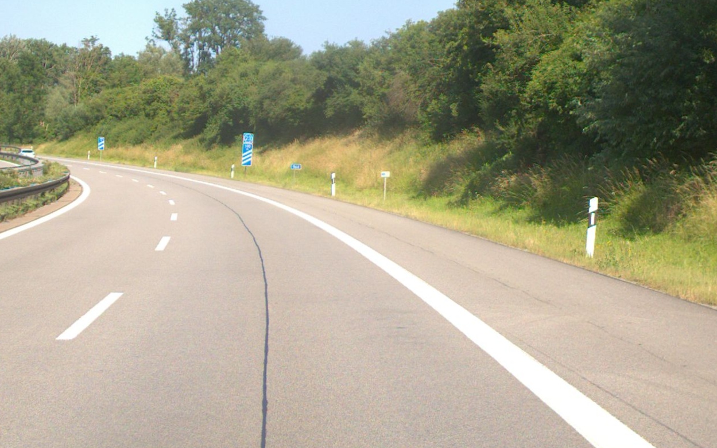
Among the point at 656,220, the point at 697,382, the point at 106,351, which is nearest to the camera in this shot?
the point at 697,382

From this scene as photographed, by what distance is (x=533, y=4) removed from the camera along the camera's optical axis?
65.3 meters

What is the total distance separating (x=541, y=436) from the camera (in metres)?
11.0

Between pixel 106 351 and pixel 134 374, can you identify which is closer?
pixel 134 374

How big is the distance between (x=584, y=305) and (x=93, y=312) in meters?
5.20

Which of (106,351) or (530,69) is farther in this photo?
(530,69)

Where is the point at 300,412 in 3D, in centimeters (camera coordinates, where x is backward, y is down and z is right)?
(-1200, 114, -35)

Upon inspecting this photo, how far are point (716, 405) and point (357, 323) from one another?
654 centimetres

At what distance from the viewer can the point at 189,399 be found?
12641 mm

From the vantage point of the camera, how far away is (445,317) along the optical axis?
19.3 meters

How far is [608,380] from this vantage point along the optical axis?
13855 mm

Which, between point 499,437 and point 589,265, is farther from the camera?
point 589,265

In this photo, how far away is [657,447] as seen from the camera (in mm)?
10597

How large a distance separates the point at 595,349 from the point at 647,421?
14.3 feet

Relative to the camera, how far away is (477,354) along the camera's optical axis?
15646mm

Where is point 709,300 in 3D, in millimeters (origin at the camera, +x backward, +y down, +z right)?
(-21892, 839, 3889)

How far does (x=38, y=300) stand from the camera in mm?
21456

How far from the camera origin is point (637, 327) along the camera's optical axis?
18.2 m

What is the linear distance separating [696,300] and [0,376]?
9.86 m

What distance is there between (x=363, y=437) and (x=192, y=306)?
9.93 metres

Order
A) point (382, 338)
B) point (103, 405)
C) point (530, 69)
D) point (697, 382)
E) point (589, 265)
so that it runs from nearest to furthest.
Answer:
point (103, 405)
point (697, 382)
point (382, 338)
point (589, 265)
point (530, 69)

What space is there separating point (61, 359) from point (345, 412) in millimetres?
3890

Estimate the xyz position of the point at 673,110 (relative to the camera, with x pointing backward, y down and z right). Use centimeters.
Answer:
(-4553, -261, 727)
